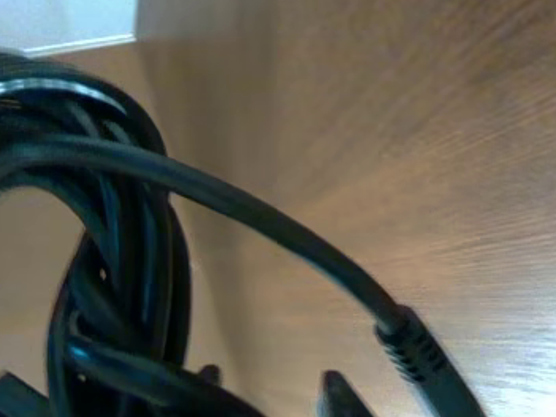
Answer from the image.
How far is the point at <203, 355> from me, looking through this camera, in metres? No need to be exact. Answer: 0.85
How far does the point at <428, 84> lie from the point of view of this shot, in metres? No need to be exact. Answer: 0.24
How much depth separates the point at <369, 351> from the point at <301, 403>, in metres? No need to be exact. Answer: 0.19
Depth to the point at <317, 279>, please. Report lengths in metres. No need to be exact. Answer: 0.43
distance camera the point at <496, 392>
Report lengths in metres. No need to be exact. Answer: 0.26
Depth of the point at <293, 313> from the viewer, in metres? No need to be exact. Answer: 0.51
